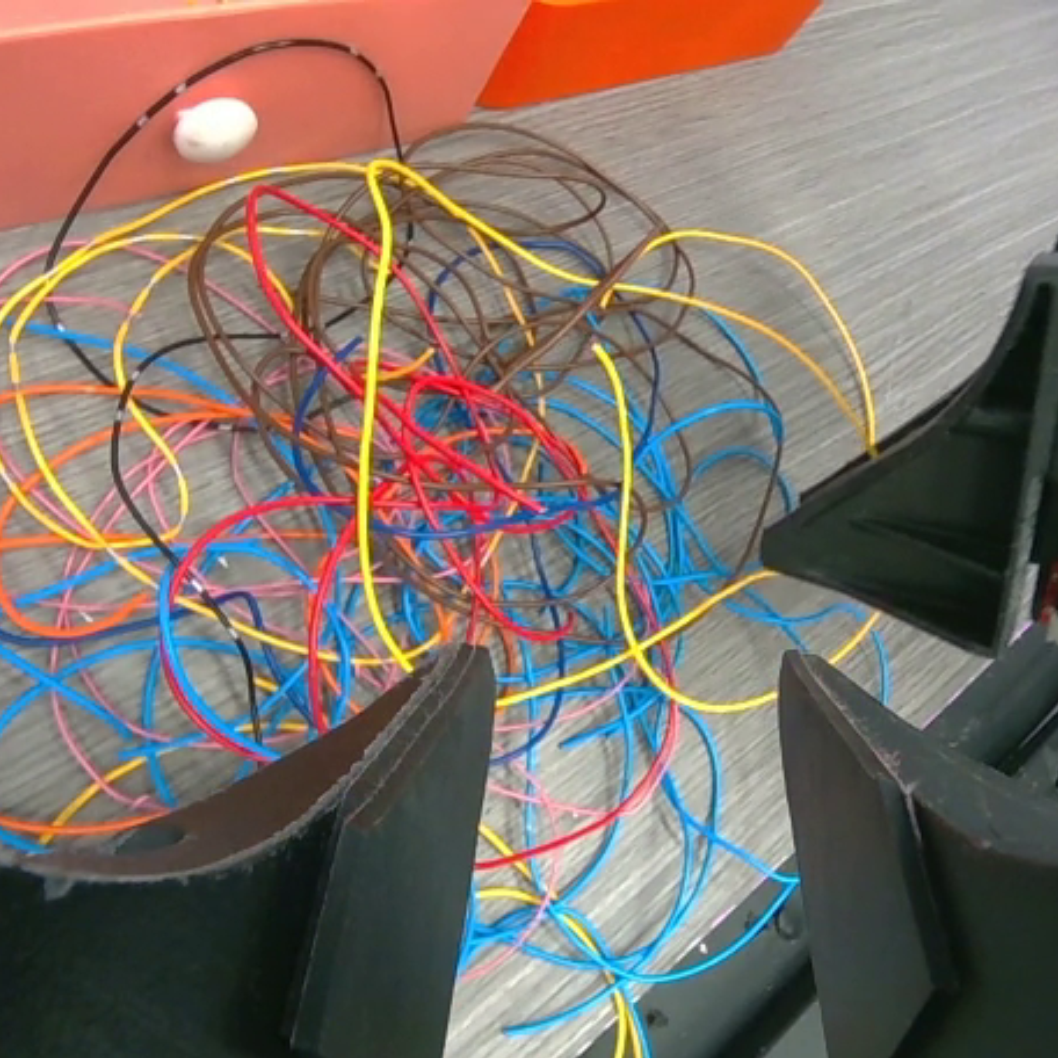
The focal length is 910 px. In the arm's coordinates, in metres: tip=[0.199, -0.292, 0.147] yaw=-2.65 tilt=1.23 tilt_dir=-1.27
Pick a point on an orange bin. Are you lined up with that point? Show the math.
Orange bin: at (571, 47)
Going straight down, the gripper lands at: (418, 747)
Error right in the picture ≈ 0.024 m
Error up in the picture ≈ 0.230 m
Picture right, in the arm's axes = (cos(yaw), sin(yaw)) = (cos(-2.65), sin(-2.65)) = (-0.882, -0.472)
Picture up, in the arm's axes = (-sin(yaw), cos(yaw)) = (0.472, -0.882)
Move = error right × picture right + error up × picture up = 0.024 × (-0.882, -0.472) + 0.230 × (0.472, -0.882) = (0.087, -0.214) m
New position = tip + move = (0.199, -0.292) + (0.087, -0.214) = (0.286, -0.506) m
Distance to move = √(0.087² + (-0.214)²) = 0.231 m
Lined up (within 0.02 m)? 0.231 ≥ 0.02, so no
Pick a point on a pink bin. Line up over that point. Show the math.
Pink bin: at (26, 103)
Going straight down, the gripper lands at: (418, 747)
Error right in the picture ≈ -0.112 m
Error up in the picture ≈ 0.130 m
Picture right, in the arm's axes = (cos(yaw), sin(yaw)) = (cos(-2.65), sin(-2.65)) = (-0.882, -0.472)
Picture up, in the arm's axes = (-sin(yaw), cos(yaw)) = (0.472, -0.882)
Move = error right × picture right + error up × picture up = -0.112 × (-0.882, -0.472) + 0.130 × (0.472, -0.882) = (0.160, -0.062) m
New position = tip + move = (0.199, -0.292) + (0.160, -0.062) = (0.359, -0.354) m
Distance to move = √(0.160² + (-0.062)²) = 0.172 m
Lined up to begin with (within 0.02 m)? 0.172 ≥ 0.02, so no
